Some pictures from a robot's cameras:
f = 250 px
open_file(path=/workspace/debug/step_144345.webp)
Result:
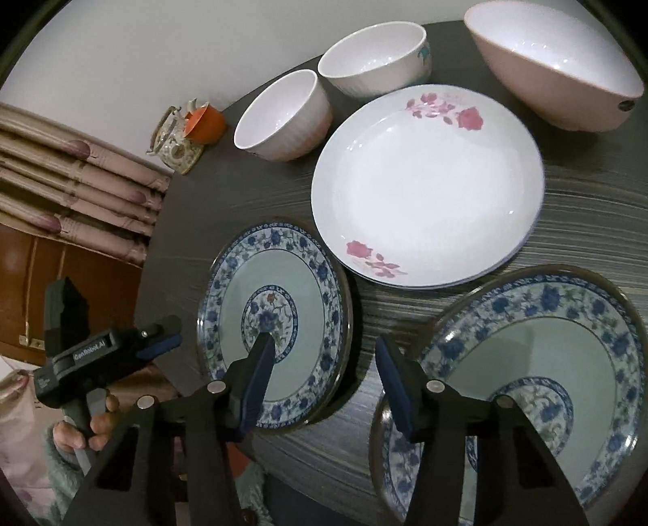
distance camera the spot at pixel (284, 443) Approximately 7 inches.
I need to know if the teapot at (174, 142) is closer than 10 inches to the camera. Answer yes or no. No.
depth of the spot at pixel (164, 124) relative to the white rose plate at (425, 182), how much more Approximately 9 inches.
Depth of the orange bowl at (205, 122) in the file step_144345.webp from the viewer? Approximately 14 inches.
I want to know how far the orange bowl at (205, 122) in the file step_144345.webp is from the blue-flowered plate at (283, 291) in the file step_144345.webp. Approximately 14 inches.
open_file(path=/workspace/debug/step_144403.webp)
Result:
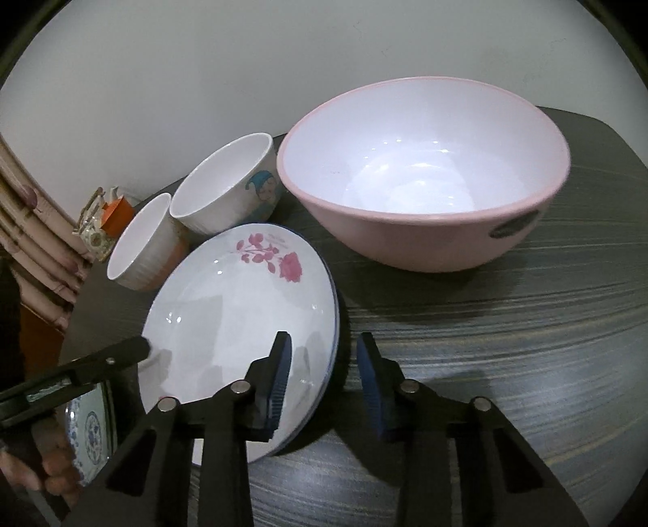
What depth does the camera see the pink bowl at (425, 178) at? Approximately 7 inches.
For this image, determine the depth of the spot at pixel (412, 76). Approximately 9 inches.
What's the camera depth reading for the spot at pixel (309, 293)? Approximately 6 inches.
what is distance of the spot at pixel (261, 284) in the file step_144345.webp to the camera Approximately 9 inches.
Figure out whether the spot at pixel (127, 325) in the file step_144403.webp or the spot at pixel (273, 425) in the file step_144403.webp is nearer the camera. The spot at pixel (273, 425) in the file step_144403.webp.
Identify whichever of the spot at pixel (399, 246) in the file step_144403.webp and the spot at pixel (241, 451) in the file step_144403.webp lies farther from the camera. The spot at pixel (399, 246) in the file step_144403.webp.
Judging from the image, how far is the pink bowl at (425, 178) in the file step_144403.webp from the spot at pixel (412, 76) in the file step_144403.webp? Approximately 7 inches.
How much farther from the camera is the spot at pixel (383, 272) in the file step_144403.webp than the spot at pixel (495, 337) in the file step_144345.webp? 2 inches.
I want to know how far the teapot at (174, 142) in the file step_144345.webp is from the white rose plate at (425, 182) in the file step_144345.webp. Approximately 19 inches.
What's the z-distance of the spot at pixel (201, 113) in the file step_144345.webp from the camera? Approximately 13 inches.
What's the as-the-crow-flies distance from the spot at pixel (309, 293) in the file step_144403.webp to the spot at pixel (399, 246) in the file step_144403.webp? Approximately 3 inches.
